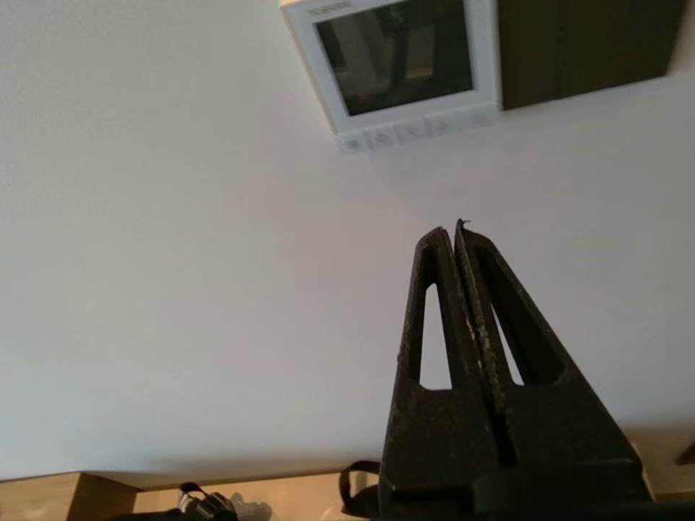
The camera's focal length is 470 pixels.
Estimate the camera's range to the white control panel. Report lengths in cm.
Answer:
24.1 centimeters
